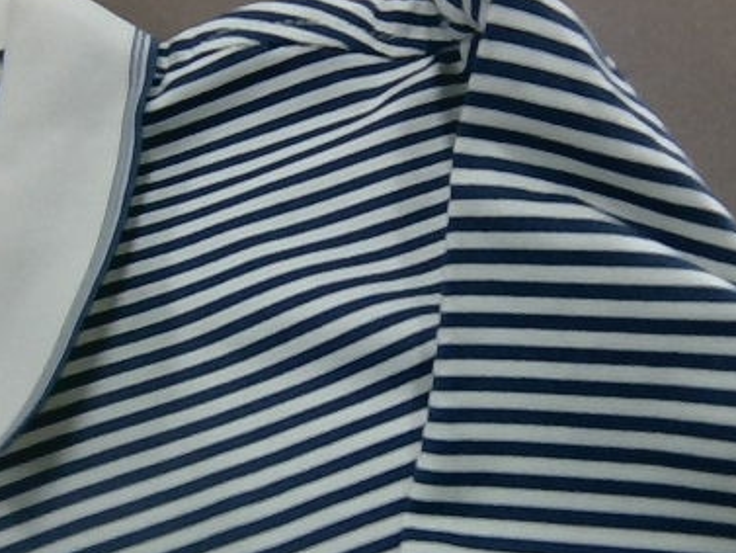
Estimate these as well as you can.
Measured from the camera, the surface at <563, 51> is 190 millimetres away.
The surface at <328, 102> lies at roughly 218 millimetres from the camera.
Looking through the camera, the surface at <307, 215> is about 207 millimetres away.
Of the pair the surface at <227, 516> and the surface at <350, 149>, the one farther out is the surface at <350, 149>.
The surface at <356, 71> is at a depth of 220 millimetres.
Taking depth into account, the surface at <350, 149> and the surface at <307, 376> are 55 millimetres apart.
